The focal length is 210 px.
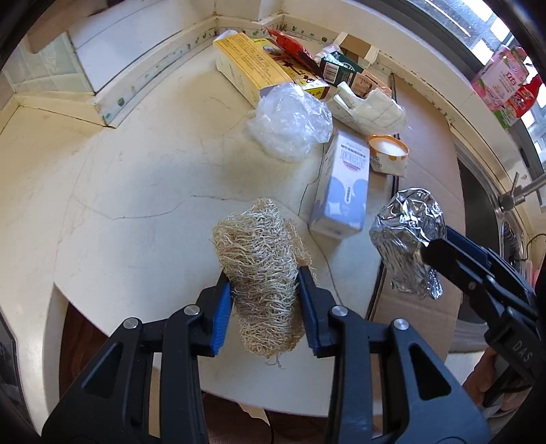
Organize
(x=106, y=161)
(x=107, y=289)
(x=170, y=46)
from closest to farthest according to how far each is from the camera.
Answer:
1. (x=107, y=289)
2. (x=106, y=161)
3. (x=170, y=46)

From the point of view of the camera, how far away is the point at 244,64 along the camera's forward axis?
19.2 cm

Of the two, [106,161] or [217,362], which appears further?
[106,161]

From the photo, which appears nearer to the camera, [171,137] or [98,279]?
[98,279]

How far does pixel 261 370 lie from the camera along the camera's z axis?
0.15m

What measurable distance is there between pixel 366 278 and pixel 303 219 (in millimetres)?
87

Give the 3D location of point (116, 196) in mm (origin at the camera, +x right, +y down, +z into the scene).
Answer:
(-154, -19, 173)

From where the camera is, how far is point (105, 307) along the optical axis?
137 millimetres

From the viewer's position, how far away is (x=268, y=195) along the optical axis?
0.20 m

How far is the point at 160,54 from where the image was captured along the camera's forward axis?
0.22 meters

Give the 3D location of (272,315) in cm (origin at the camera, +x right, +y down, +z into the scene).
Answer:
(0.2, 4.9, 9.6)

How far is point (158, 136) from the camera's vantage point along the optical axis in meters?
0.20

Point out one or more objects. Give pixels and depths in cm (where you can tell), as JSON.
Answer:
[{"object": "white cloth", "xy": [369, 109], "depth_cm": 18.9}, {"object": "tan loofah scrubber", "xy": [261, 269], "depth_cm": 10.0}, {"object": "pale blue carton", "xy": [344, 184], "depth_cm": 17.6}, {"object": "cream counter", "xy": [137, 191], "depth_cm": 17.8}, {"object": "yellow box", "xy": [245, 68], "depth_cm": 19.1}, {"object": "paper cup", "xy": [389, 153]}]

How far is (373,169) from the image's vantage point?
0.23 m

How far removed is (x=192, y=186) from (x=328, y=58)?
0.27 meters

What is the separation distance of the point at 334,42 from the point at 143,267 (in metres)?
0.49

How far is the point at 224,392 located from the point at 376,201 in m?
0.25

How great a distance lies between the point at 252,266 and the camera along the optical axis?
100 millimetres
